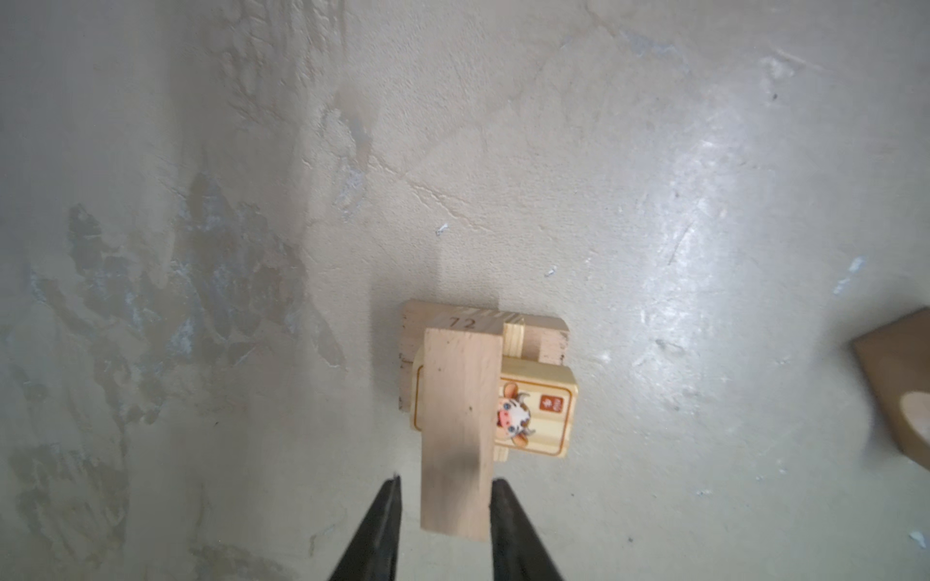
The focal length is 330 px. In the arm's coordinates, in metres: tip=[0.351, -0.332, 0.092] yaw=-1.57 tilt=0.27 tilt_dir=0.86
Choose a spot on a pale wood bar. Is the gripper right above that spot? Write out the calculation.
Pale wood bar: pixel (460, 432)
Where the gripper would land: (454, 424)
Offset right in the image ≈ 0.002 m
Offset up in the image ≈ -0.003 m
Image right, in the arm's axes = (cos(yaw), sin(yaw)) = (cos(-1.57), sin(-1.57)) = (0.001, -1.000)
Image up, in the arm's axes = (-sin(yaw), cos(yaw)) = (1.000, 0.001)
Move = offset right × image right + offset up × image up = 0.002 × (0.001, -1.000) + (-0.003) × (1.000, 0.001) = (-0.003, -0.002) m
Goal = tip + move = (0.351, -0.332) + (-0.003, -0.002) = (0.348, -0.334) m
Distance to move = √((-0.003)² + (-0.002)²) = 0.004 m
Lined up (within 0.02 m)? 0.004 < 0.02, so yes
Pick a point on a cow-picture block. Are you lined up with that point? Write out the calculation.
Cow-picture block: pixel (535, 407)
Where the gripper would land: (454, 424)
Offset right in the image ≈ 0.028 m
Offset up in the image ≈ -0.001 m
Image right, in the arm's axes = (cos(yaw), sin(yaw)) = (cos(-1.57), sin(-1.57)) = (0.001, -1.000)
Image up, in the arm's axes = (-sin(yaw), cos(yaw)) = (1.000, 0.001)
Move = offset right × image right + offset up × image up = 0.028 × (0.001, -1.000) + (-0.001) × (1.000, 0.001) = (-0.001, -0.028) m
Goal = tip + move = (0.351, -0.332) + (-0.001, -0.028) = (0.350, -0.360) m
Distance to move = √((-0.001)² + (-0.028)²) = 0.028 m
Lined up (within 0.02 m)? 0.028 ≥ 0.02, so no
